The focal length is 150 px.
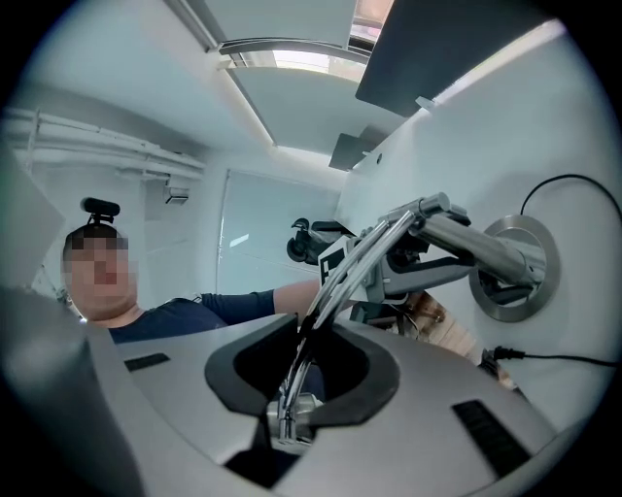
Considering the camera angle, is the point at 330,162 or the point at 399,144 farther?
the point at 330,162

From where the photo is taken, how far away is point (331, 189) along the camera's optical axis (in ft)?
6.236

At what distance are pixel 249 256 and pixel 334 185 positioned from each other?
1647mm

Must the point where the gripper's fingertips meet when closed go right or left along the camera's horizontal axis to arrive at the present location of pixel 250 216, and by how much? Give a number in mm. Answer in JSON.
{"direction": "left", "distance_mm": 850}

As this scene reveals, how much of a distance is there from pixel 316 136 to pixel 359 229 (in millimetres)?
1054

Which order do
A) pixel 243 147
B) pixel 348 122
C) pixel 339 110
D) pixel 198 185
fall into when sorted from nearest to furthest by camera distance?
pixel 339 110 < pixel 348 122 < pixel 243 147 < pixel 198 185

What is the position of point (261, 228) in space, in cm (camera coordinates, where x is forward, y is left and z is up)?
(207.5, 68.4, 22.7)

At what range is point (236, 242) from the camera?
7.028 ft

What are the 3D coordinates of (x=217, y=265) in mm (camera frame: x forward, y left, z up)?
(2263, 1571, -369)

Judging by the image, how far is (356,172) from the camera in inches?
50.61

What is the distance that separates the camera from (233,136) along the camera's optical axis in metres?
1.264

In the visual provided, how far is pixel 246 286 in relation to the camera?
7.630 ft

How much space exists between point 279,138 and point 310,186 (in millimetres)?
730

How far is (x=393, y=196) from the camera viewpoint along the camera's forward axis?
1.833 feet

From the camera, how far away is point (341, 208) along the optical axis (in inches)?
63.81

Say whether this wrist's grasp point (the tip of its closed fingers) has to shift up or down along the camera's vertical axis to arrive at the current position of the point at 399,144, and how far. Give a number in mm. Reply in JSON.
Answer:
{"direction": "up", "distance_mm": 518}

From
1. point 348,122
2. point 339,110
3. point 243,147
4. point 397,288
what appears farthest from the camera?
point 243,147

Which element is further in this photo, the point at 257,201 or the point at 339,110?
the point at 257,201

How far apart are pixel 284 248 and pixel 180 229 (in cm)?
196.0

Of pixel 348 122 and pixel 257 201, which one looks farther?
pixel 257 201

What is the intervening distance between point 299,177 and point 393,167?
58.76 inches

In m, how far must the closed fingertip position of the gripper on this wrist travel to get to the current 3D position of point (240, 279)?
2.526

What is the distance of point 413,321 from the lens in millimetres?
970

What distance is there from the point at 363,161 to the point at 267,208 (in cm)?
139.7

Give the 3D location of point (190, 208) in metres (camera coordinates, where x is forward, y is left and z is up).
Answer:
(2.028, 1.994, 0.603)

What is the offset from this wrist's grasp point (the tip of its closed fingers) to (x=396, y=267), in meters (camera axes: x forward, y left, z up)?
(0.047, -0.108, 0.026)

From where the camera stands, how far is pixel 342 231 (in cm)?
136.8
